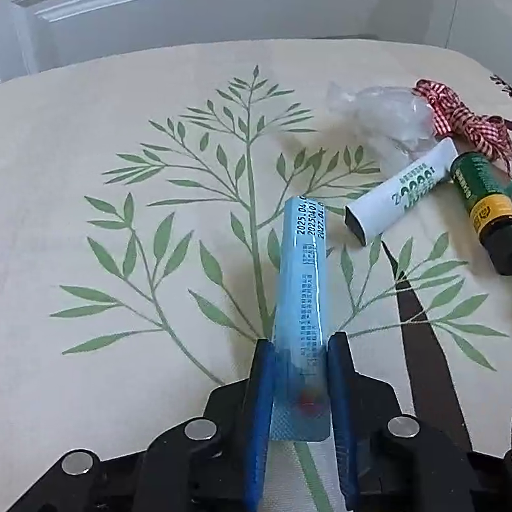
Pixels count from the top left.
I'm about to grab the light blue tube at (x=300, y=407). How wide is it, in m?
0.016 meters wide.
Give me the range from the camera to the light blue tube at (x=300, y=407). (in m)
Its depth is about 0.114 meters.
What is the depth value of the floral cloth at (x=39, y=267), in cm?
It's about 15.9 centimeters away.
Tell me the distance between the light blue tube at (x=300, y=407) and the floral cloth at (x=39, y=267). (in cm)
Somewhere around 13.4 centimeters.
